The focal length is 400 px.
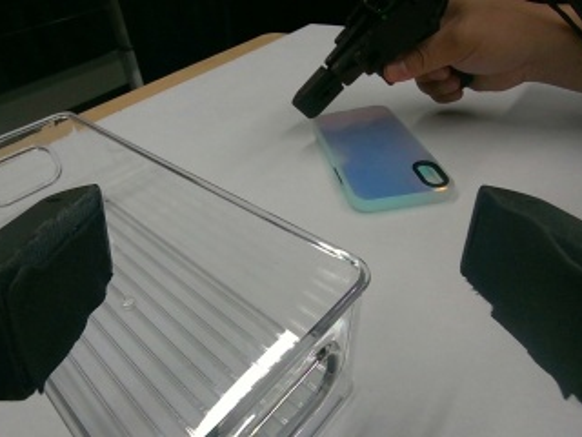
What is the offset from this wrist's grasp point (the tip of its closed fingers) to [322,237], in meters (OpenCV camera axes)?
(0.019, 0.011, 0.150)

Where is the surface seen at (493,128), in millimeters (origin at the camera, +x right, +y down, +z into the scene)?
(179, -80, 364)

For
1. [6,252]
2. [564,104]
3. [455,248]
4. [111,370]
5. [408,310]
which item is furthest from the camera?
[564,104]

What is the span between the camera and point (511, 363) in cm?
18.8

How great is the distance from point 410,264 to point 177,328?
13.9 cm

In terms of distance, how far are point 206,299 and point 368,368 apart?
0.095 m

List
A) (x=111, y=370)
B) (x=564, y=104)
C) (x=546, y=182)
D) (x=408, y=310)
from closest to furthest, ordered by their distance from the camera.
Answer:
(x=111, y=370), (x=408, y=310), (x=546, y=182), (x=564, y=104)

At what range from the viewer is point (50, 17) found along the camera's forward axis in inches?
61.32

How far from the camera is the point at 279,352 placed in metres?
0.196

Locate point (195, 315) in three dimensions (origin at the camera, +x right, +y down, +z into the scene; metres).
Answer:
(-0.053, 0.054, 0.215)

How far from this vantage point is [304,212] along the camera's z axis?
0.933 feet

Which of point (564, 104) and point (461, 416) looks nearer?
point (461, 416)

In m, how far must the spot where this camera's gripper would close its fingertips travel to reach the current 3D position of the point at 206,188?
0.087

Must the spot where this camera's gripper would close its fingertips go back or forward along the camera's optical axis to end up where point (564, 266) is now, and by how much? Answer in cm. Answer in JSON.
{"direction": "back", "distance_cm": 4.1}

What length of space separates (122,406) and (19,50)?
1.890 metres

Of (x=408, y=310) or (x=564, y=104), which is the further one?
(x=564, y=104)

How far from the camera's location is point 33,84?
4.979 feet

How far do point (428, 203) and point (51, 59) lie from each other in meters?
1.918

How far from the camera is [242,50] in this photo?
0.662m

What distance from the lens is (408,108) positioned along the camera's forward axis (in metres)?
0.406

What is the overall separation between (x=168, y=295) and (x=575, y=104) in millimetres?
406

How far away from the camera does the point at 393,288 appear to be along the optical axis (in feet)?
0.741

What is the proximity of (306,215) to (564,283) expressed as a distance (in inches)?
8.45

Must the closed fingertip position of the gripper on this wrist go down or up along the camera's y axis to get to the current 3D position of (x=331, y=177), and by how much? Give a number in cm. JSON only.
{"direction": "up", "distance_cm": 3.4}

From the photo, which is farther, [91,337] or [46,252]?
[91,337]

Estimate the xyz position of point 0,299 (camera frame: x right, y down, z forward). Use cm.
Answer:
(-4.5, 1.3, 5.7)

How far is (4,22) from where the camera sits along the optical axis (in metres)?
1.436
